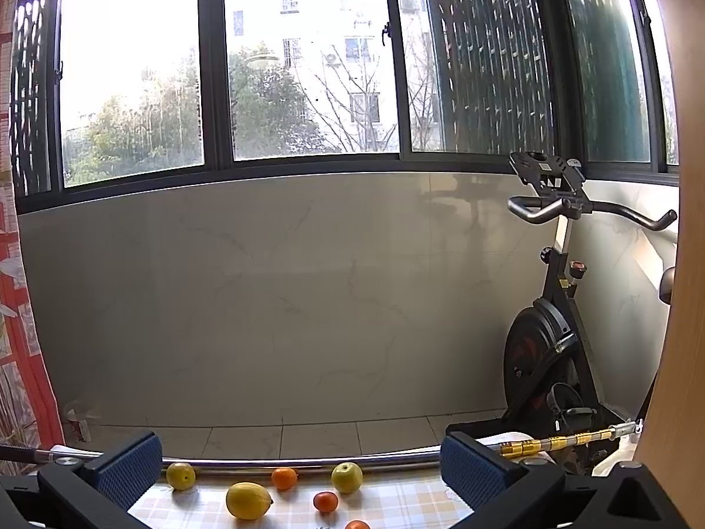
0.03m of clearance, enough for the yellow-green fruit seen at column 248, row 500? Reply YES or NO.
NO
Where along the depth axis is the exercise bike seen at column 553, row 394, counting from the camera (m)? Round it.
0.89m
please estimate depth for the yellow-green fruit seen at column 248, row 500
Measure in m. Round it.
0.56m
